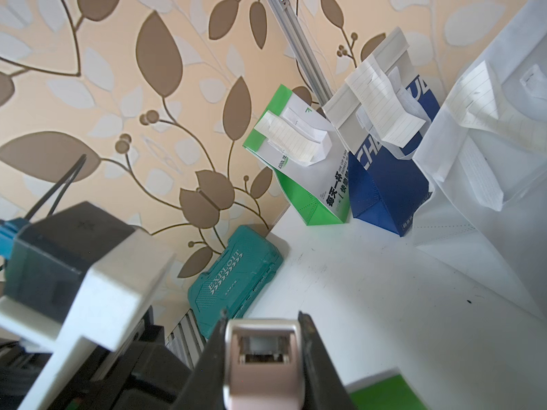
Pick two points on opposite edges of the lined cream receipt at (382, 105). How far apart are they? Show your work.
Real size ≈ 12.8 cm
Opposite edges: (355, 70), (410, 140)
Apparent size = sqrt((410 - 355)^2 + (140 - 70)^2) = 89 px
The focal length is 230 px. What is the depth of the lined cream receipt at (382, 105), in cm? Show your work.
Depth = focal length * real size / apparent size = 230 * 12.8 / 89 = 33.1 cm
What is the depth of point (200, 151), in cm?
59.5
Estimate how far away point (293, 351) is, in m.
0.07
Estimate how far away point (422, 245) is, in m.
0.38
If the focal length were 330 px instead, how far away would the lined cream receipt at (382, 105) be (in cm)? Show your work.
Depth = focal length * real size / apparent size = 330 * 12.8 / 89 = 47.5 cm
